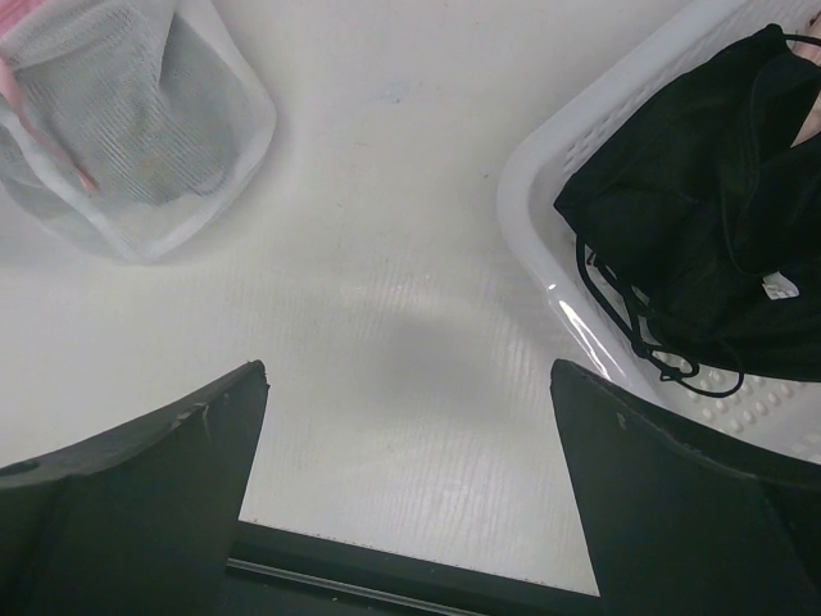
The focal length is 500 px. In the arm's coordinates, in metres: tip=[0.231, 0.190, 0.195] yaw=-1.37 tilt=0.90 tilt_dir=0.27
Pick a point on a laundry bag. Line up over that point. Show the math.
Laundry bag: at (137, 121)
Going straight down, the gripper lands at: (433, 345)
Offset right in the image ≈ -0.148 m
Offset up in the image ≈ 0.118 m
Image right, in the arm's axes = (cos(yaw), sin(yaw)) = (cos(-1.37), sin(-1.37)) = (0.199, -0.980)
Image up, in the arm's axes = (-sin(yaw), cos(yaw)) = (0.980, 0.199)
Move = offset right × image right + offset up × image up = -0.148 × (0.199, -0.980) + 0.118 × (0.980, 0.199) = (0.086, 0.169) m
Target = tip + move = (0.231, 0.190) + (0.086, 0.169) = (0.317, 0.359) m
Distance to move = √(0.086² + 0.169²) = 0.190 m
Lined up before the move (within 0.02 m)? 0.190 ≥ 0.02, so no
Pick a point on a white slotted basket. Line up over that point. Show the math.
White slotted basket: at (774, 416)
Going straight down, the gripper lands at: (433, 345)
Offset right in the image ≈ 0.217 m
Offset up in the image ≈ -0.044 m
Image right, in the arm's axes = (cos(yaw), sin(yaw)) = (cos(-1.37), sin(-1.37)) = (0.199, -0.980)
Image up, in the arm's axes = (-sin(yaw), cos(yaw)) = (0.980, 0.199)
Move = offset right × image right + offset up × image up = 0.217 × (0.199, -0.980) + (-0.044) × (0.980, 0.199) = (0.000, -0.221) m
Target = tip + move = (0.231, 0.190) + (0.000, -0.221) = (0.231, -0.031) m
Distance to move = √(0.000² + (-0.221)²) = 0.221 m
Lined up before the move (within 0.02 m)? 0.221 ≥ 0.02, so no
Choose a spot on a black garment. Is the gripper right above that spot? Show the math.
Black garment: at (697, 204)
Going straight down, the gripper lands at: (433, 345)
Offset right in the image ≈ 0.134 m
Offset up in the image ≈ 0.074 m
Image right, in the arm's axes = (cos(yaw), sin(yaw)) = (cos(-1.37), sin(-1.37)) = (0.199, -0.980)
Image up, in the arm's axes = (-sin(yaw), cos(yaw)) = (0.980, 0.199)
Move = offset right × image right + offset up × image up = 0.134 × (0.199, -0.980) + 0.074 × (0.980, 0.199) = (0.099, -0.117) m
Target = tip + move = (0.231, 0.190) + (0.099, -0.117) = (0.330, 0.073) m
Distance to move = √(0.099² + (-0.117)²) = 0.153 m
Lined up (within 0.02 m)? 0.153 ≥ 0.02, so no
